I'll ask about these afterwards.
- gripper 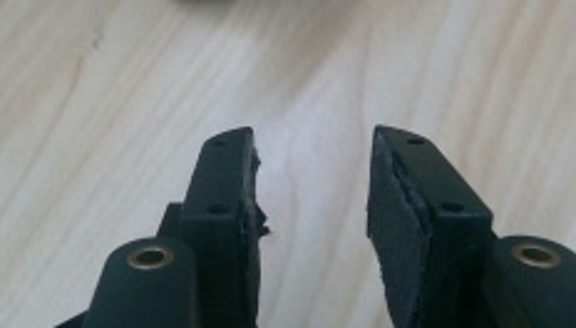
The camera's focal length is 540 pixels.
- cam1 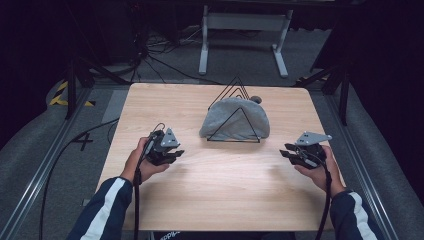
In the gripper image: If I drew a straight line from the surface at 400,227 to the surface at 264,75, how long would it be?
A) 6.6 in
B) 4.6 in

B)

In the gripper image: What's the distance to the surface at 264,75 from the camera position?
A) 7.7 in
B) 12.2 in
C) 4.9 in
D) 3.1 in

A)

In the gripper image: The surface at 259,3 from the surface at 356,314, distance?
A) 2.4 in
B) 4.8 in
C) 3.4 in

B)

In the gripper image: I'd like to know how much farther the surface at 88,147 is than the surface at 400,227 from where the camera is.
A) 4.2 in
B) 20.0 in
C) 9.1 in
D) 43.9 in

A)

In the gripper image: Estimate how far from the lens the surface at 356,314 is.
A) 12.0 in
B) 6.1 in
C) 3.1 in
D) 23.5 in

B)

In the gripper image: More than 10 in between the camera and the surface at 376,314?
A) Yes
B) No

B)

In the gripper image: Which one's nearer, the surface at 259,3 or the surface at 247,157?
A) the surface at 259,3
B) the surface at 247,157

B)

